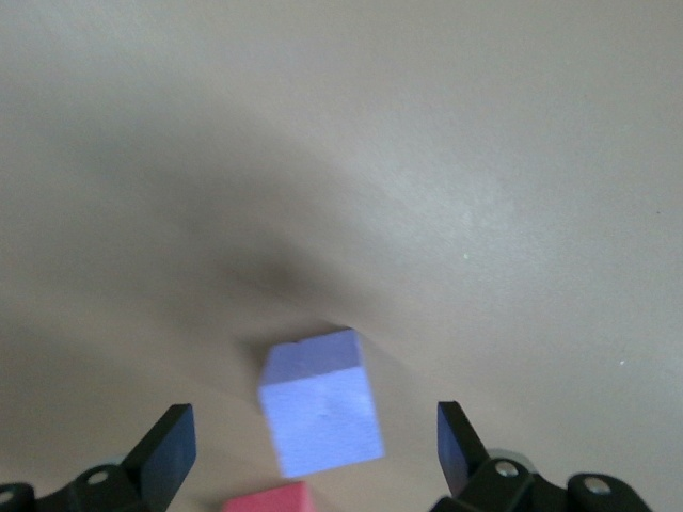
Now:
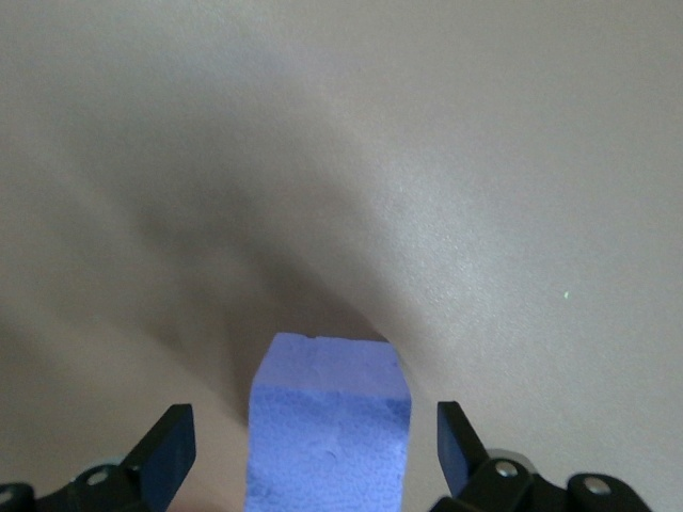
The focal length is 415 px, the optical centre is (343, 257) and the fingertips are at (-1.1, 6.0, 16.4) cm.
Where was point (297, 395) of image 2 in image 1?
[288, 385]
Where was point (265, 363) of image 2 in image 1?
[265, 371]
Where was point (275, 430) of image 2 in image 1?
[281, 411]
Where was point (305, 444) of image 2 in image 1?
[303, 415]
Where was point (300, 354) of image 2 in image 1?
[290, 357]
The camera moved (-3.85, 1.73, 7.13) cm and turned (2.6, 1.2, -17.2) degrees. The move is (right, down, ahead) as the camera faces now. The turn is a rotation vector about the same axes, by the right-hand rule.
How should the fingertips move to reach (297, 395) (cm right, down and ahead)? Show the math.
In image 1: (288, 385)
Lens distortion: small
Corrected for the turn = (288, 385) rotated by (-2.6, -1.2, 17.2) degrees = (239, 382)
Parallax in x = 239 - 297 = -58 px
Pixels from centre = 239 - 343 = -104 px
Depth = (focal length × move right - pixels from centre × move ahead) / parallax = (415 × (-3.85) - (-104) × 7.13) / (-58) = (-1597.75 - (-741.52)) / (-58) = -856.23 / (-58) = 14.8 cm
Right of the camera = (x - centre x) × depth / focal length = (297 - 343) × 14.8 / 415 = -1.6 cm
Down from the camera = (y - centre y) × depth / focal length = (395 - 257) × 14.8 / 415 = 4.9 cm
From the fingertips = (right, down, depth) - fingertips = (-1.6, 4.9, 14.8) - (-1.1, 6.0, 16.4) = (-0.5, -1.1, -1.6) cm
Would the fingertips close on that exact spot? maybe
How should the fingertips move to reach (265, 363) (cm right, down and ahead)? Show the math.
In image 1: (265, 371)
Lens distortion: small
Corrected for the turn = (265, 371) rotated by (-2.6, -1.2, 17.2) degrees = (221, 362)
Parallax in x = 221 - 265 = -44 px
Pixels from centre = 221 - 343 = -122 px
Depth = (focal length × move right - pixels from centre × move ahead) / parallax = (415 × (-3.85) - (-122) × 7.13) / (-44) = (-1597.75 - (-869.86)) / (-44) = -727.89 / (-44) = 16.5 cm
Right of the camera = (x - centre x) × depth / focal length = (265 - 343) × 16.5 / 415 = -3.1 cm
Down from the camera = (y - centre y) × depth / focal length = (363 - 257) × 16.5 / 415 = 4.2 cm
From the fingertips = (right, down, depth) - fingertips = (-3.1, 4.2, 16.5) - (-1.1, 6.0, 16.4) = (-2.0, -1.8, 0.1) cm
Would the fingertips close on that exact spot? maybe
